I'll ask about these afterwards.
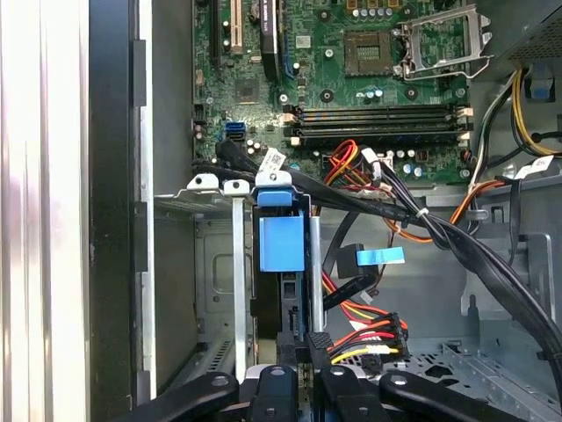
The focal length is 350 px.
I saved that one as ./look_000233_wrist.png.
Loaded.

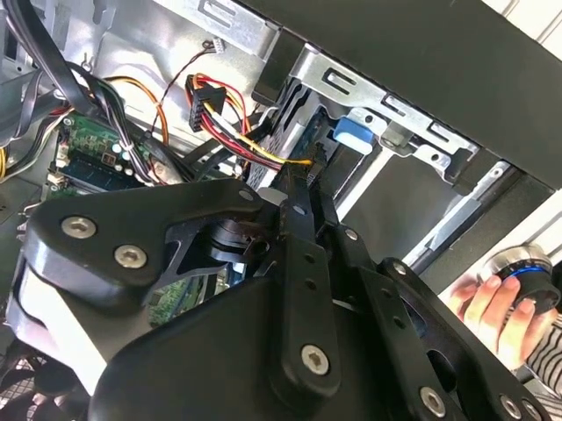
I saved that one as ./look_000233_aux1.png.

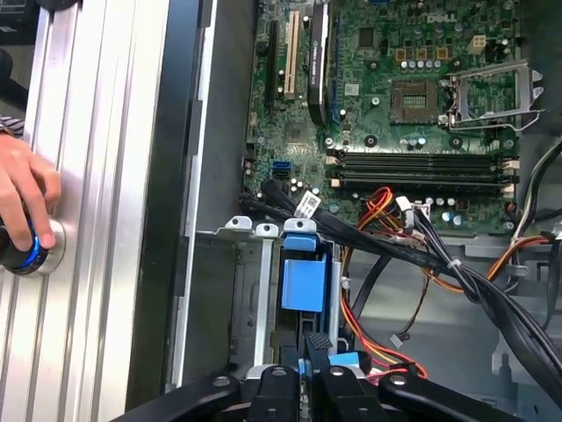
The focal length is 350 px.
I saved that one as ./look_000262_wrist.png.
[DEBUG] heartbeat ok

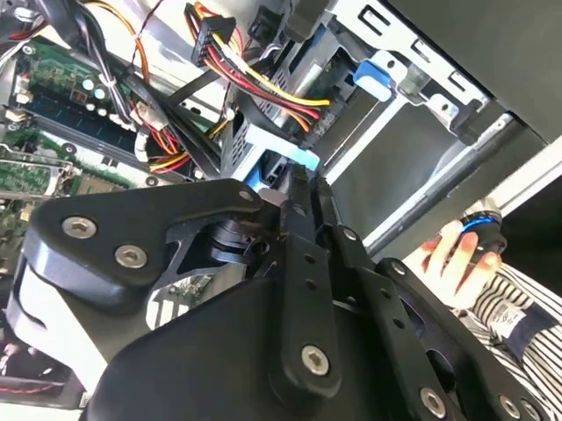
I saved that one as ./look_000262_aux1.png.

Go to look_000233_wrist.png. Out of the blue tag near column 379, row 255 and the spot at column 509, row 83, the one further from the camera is the spot at column 509, row 83.
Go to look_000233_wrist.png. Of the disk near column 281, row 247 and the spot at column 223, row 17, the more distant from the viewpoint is the spot at column 223, row 17.
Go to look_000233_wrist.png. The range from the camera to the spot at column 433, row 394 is 10.1 cm.
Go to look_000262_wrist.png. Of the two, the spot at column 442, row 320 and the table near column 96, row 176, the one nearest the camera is the spot at column 442, row 320.
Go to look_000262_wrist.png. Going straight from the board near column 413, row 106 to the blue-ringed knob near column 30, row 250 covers 41.0 cm.
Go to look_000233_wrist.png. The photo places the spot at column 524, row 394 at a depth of 22.1 cm.
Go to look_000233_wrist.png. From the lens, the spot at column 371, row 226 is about 32.3 cm away.
